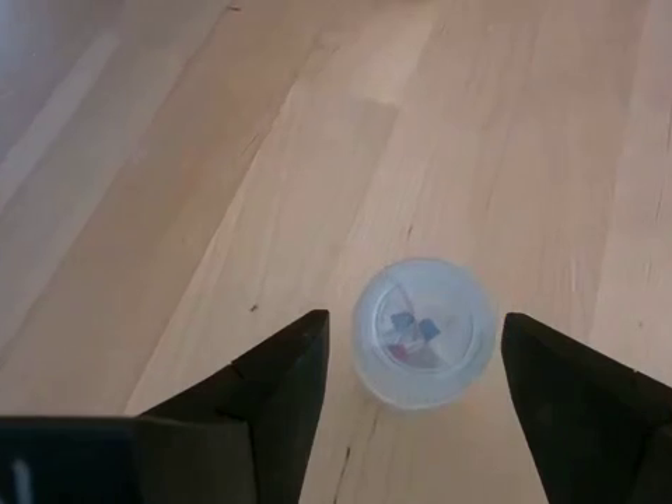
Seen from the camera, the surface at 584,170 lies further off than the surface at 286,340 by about 9.1 cm.
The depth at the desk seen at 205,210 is 18.4 cm.
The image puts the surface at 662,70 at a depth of 19.6 cm.
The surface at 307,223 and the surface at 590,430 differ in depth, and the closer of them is the surface at 590,430.
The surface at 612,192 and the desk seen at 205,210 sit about 16.4 cm from each other.
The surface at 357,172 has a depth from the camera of 18.6 cm.
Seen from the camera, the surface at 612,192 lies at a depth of 17.5 cm.
